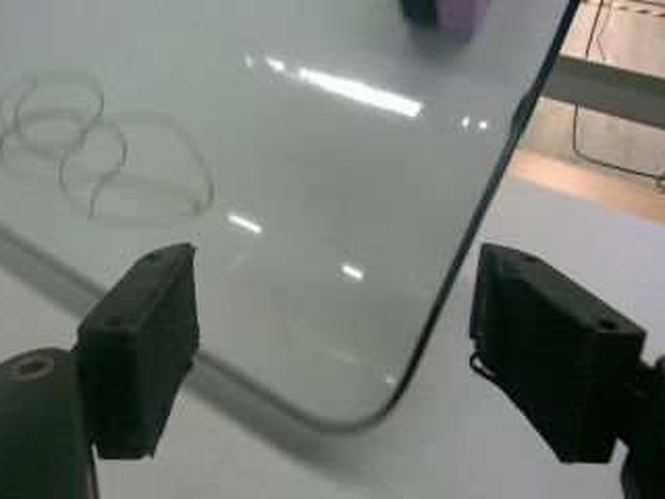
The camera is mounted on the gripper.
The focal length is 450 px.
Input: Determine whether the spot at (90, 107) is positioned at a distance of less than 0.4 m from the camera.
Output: Yes
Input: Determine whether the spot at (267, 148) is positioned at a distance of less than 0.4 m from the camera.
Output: Yes
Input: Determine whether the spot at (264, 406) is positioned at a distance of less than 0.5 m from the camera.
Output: Yes
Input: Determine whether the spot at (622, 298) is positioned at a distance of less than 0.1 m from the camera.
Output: No
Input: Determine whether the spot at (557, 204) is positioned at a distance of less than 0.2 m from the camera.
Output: No
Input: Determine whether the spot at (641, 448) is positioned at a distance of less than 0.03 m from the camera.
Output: No
